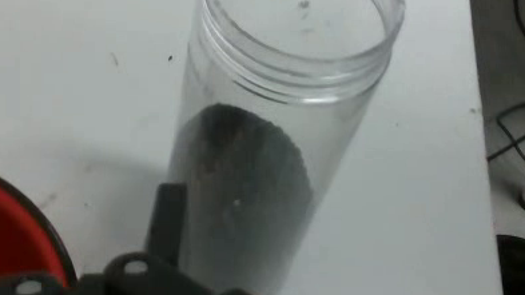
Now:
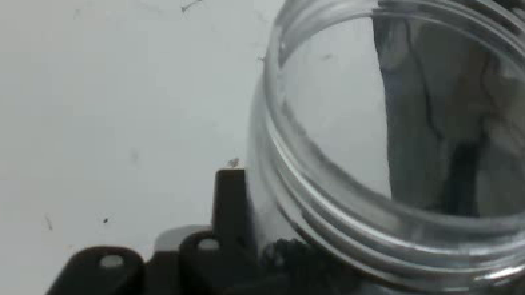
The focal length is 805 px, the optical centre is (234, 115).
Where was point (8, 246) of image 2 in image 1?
[76, 79]
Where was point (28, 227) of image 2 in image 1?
[95, 63]
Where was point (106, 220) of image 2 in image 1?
[170, 58]
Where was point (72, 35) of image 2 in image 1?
out of view
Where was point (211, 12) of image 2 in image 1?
out of view
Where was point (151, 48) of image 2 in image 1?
out of view
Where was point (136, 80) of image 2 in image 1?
out of view
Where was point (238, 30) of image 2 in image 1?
out of view
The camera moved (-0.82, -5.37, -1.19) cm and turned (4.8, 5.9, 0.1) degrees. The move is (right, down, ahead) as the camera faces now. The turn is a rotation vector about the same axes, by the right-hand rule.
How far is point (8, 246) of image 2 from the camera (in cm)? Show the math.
Match in image 1: (76, 79)
Lens distortion: small
Without the rotation = (76, 79) rotated by (-4.8, -5.9, -0.1) degrees = (-12, 147)
Parallax in y = 147 - 246 = -99 px
Pixels from centre = 147 - 115 = 32 px
Depth = (focal length × move down - pixels from centre × move ahead) / parallax = (805 × (-5.37) - 32 × (-1.19)) / (-99) = (-4322.85 - (-38.08)) / (-99) = -4284.77 / (-99) = 43.3 cm
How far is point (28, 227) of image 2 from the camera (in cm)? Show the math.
Match in image 1: (95, 63)
Lens distortion: small
Without the rotation = (95, 63) rotated by (-4.8, -5.9, -0.1) degrees = (8, 130)
Parallax in y = 130 - 227 = -97 px
Pixels from centre = 130 - 115 = 15 px
Depth = (focal length × move down - pixels from centre × move ahead) / parallax = (805 × (-5.37) - 15 × (-1.19)) / (-97) = (-4322.85 - (-17.85)) / (-97) = -4305 / (-97) = 44.4 cm
